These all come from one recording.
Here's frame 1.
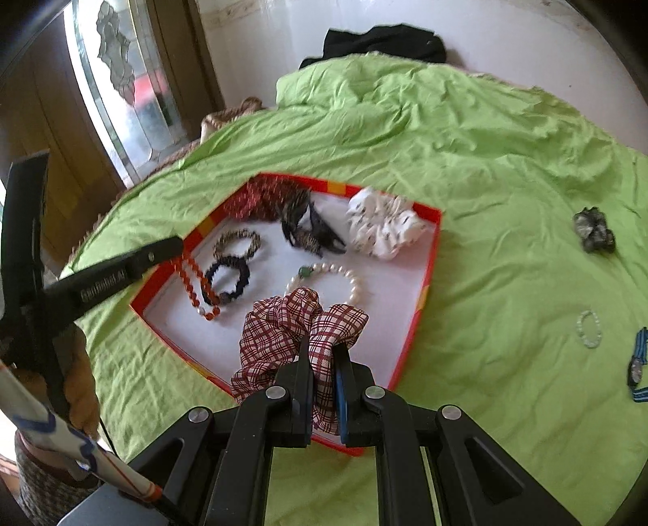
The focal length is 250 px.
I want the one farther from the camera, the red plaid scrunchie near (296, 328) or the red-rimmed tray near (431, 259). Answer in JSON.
{"estimate": "red-rimmed tray"}
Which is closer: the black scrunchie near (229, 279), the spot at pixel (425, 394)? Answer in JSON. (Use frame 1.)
{"estimate": "spot at pixel (425, 394)"}
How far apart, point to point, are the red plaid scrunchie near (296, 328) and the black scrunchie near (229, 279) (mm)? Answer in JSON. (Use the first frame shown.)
{"estimate_mm": 152}
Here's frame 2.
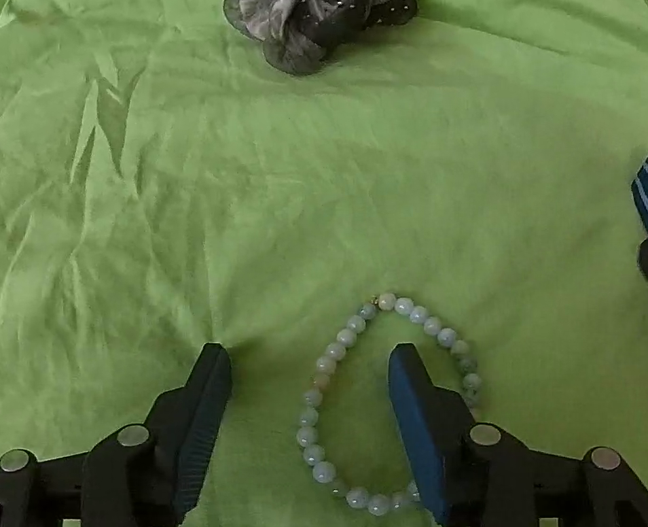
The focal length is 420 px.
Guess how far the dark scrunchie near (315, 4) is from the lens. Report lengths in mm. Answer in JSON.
{"estimate_mm": 175}
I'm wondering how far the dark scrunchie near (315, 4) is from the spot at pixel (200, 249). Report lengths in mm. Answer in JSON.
{"estimate_mm": 134}
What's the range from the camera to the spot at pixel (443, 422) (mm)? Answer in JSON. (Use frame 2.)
{"estimate_mm": 80}
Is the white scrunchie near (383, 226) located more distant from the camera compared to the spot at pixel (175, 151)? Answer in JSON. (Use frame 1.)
{"estimate": false}
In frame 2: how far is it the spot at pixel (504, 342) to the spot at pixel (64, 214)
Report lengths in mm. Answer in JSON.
{"estimate_mm": 159}
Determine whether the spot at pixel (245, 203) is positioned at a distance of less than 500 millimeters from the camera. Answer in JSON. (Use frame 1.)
{"estimate": true}
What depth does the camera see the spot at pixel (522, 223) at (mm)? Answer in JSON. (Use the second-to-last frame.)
{"estimate_mm": 263}
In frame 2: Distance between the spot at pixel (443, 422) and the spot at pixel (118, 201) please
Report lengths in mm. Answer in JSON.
{"estimate_mm": 127}
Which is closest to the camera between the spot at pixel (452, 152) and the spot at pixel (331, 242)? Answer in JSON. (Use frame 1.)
{"estimate": "spot at pixel (331, 242)"}
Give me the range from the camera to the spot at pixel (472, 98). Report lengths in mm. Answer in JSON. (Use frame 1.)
{"estimate_mm": 318}
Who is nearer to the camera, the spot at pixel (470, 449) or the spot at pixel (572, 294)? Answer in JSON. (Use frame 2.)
{"estimate": "spot at pixel (470, 449)"}
